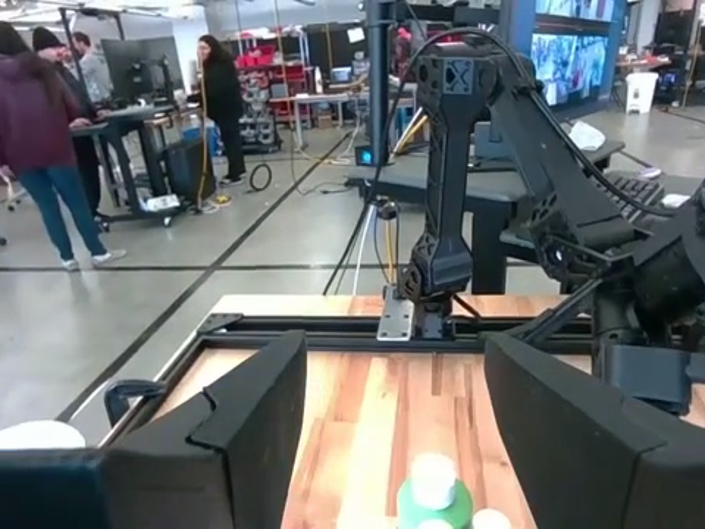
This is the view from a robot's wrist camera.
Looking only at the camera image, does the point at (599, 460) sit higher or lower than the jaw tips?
lower
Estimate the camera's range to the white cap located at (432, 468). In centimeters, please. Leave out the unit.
30.0
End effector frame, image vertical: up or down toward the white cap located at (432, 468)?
down
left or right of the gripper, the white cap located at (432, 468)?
right
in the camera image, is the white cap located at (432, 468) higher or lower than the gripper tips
lower
